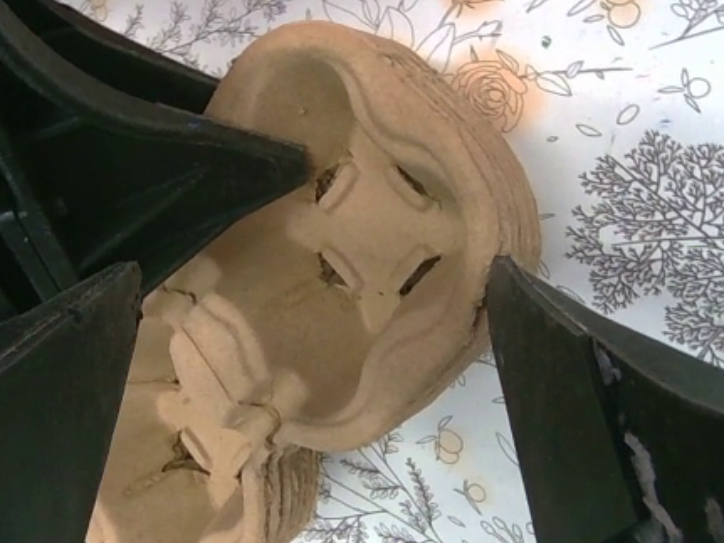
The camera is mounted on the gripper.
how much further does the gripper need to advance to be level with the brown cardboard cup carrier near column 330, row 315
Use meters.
0.030 meters
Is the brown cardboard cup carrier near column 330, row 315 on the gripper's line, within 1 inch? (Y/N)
N
